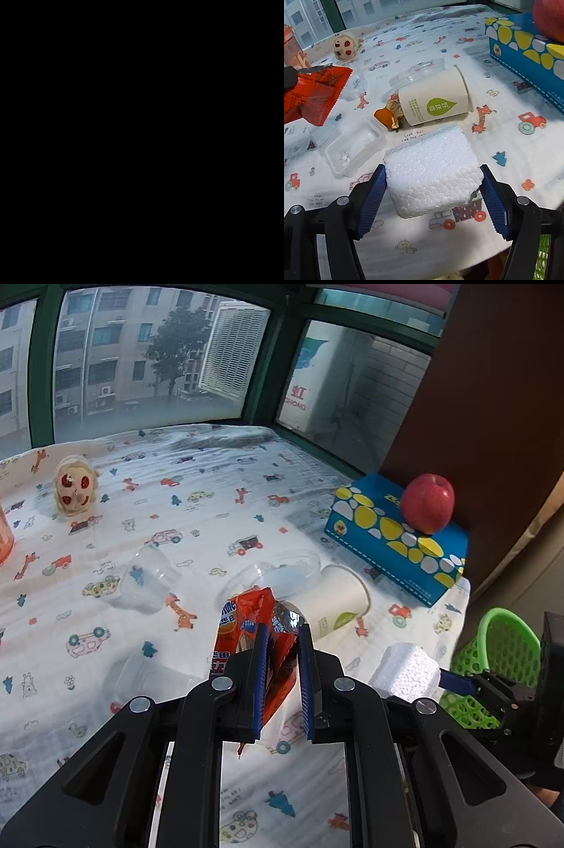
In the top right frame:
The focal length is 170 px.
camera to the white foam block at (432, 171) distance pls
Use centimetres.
10.5 centimetres from the camera.
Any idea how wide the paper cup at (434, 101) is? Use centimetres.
Something like 5.2 centimetres.
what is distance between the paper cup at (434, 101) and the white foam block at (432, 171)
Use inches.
Approximately 4.2 inches.
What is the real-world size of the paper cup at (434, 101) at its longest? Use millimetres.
It measures roughly 79 millimetres.
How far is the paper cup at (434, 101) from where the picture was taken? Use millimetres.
The paper cup at (434, 101) sits about 197 millimetres away.
